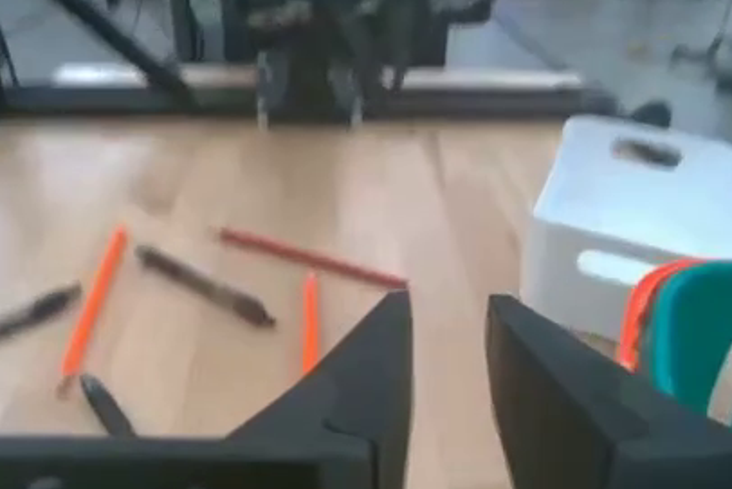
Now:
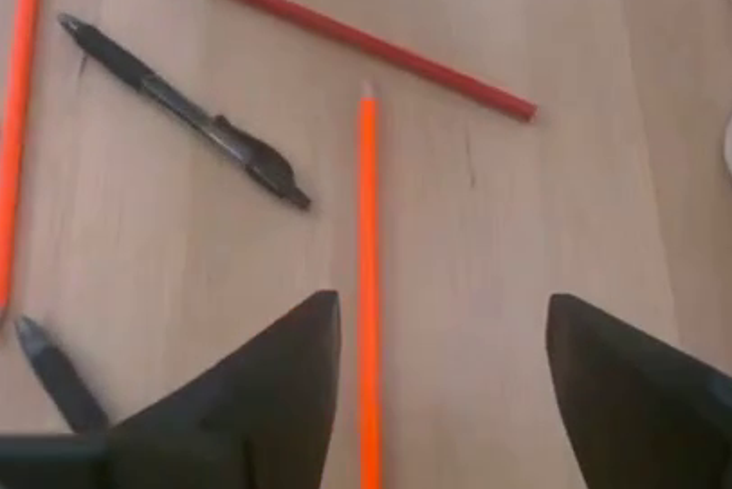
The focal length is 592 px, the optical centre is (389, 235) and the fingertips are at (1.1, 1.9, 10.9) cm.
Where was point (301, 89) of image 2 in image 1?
[272, 277]
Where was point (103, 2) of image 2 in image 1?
[161, 244]
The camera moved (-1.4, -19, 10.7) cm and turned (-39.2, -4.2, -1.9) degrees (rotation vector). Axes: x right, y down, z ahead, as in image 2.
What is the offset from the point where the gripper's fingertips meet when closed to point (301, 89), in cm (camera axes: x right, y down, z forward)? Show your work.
Same point in image 1: (272, 277)
Lens distortion: small
Corrected for the turn = (272, 277) rotated by (39.2, 4.2, 1.9) degrees = (304, -184)
Parallax in y = -184 - 89 = -273 px
Pixels from centre = -184 - 235 = -419 px
Depth = (focal length × move down - pixels from centre × move ahead) / parallax = (592 × (-19) - (-419) × 10.7) / (-273) = (-11248 - (-4483.3)) / (-273) = -6764.7 / (-273) = 24.8 cm
Right of the camera = (x - centre x) × depth / focal length = (301 - 389) × 24.8 / 592 = -3.7 cm
Down from the camera = (y - centre y) × depth / focal length = (89 - 235) × 24.8 / 592 = -6.1 cm
From the fingertips = (right, down, depth) - fingertips = (-3.7, -6.1, 24.8) - (1.1, 1.9, 10.9) = (-4.8, -8.0, 13.9) cm
Between the fingers? no
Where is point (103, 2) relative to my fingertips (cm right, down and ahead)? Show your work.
Same point in image 1: (161, 244)
Lens distortion: small
Corrected for the turn = (161, 244) rotated by (39.2, 4.2, 1.9) degrees = (164, -236)
Parallax in y = -236 - 2 = -238 px
Pixels from centre = -236 - 235 = -471 px
Depth = (focal length × move down - pixels from centre × move ahead) / parallax = (592 × (-19) - (-471) × 10.7) / (-238) = (-11248 - (-5039.7)) / (-238) = -6208.3 / (-238) = 26.1 cm
Right of the camera ≈ -12.8 cm
Down from the camera ≈ -10.4 cm
From the fingertips = (right, down, depth) - fingertips = (-12.8, -10.4, 26.1) - (1.1, 1.9, 10.9) = (-13.9, -12.3, 15.2) cm
Between the fingers? no
